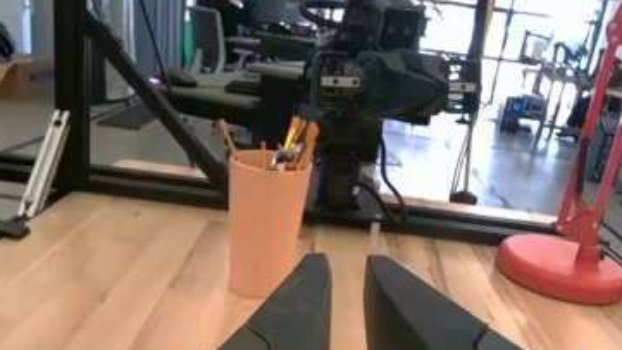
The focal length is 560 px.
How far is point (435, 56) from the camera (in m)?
0.558
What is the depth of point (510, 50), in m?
5.109
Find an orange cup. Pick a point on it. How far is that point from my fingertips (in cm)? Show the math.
Where the fingertips would meet: at (356, 310), depth: about 10.9 cm
Orange cup: at (266, 192), depth: about 49.2 cm
Ahead = object depth - fingertip depth = 49.2 - 10.9 = 38.3 cm
Right of the fingertips: about -4.2 cm
Down from the fingertips: about -3.9 cm
Total distance = sqrt(ahead^2 + right^2 + down^2) = sqrt(38.3^2 + (-4.2)^2 + (-3.9)^2) = 38.7 cm
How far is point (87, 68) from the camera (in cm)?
70.8
